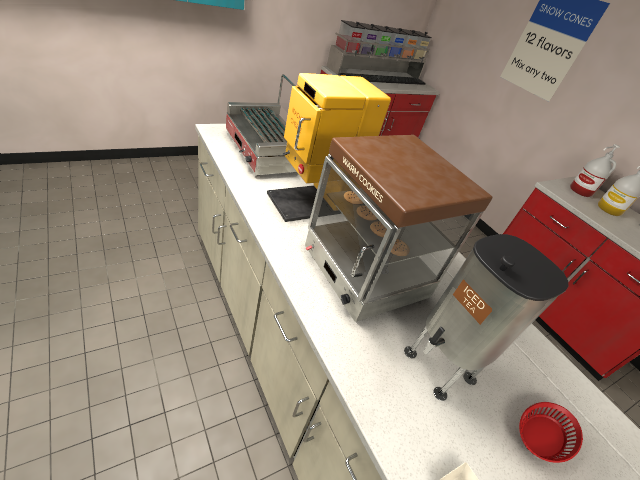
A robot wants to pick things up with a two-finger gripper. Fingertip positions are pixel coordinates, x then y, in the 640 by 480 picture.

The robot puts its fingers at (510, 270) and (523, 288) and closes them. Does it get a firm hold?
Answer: No

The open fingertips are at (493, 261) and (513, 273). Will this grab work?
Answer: Yes

